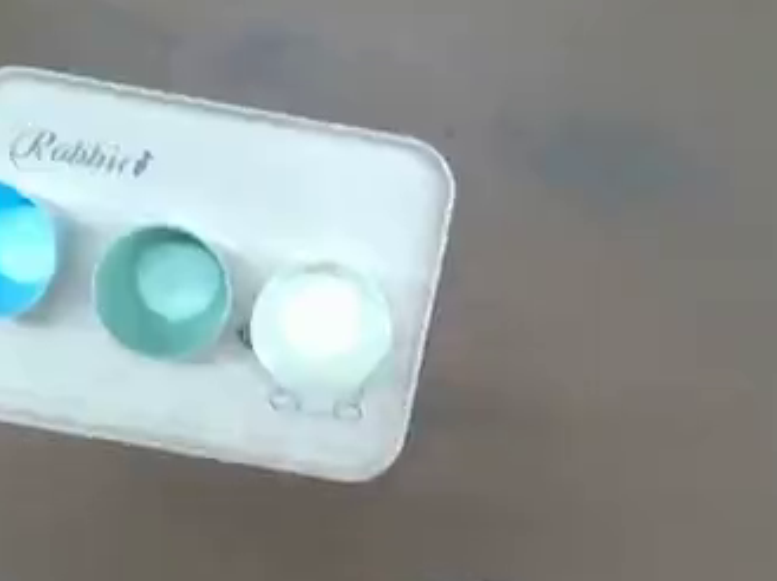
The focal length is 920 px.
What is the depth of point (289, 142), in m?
0.57
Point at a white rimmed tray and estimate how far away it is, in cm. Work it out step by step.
Position in the image: (277, 192)
Edge pixels: (156, 446), (217, 104)
Apparent size = √((217 − 156)² + (446 − 104)²) = 347 px
Physical size ≈ 22.2 cm
Depth = focal length × physical size / apparent size = 920 × 22.2 / 347 = 58.9 cm
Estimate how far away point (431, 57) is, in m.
0.56
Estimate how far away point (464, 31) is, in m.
0.56
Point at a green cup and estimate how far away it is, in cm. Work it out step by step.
Position in the image: (164, 294)
Edge pixels: (95, 292), (232, 292)
Apparent size = 232 − 95 = 137 px
Physical size ≈ 8.1 cm
Depth = focal length × physical size / apparent size = 920 × 8.1 / 137 = 54.4 cm
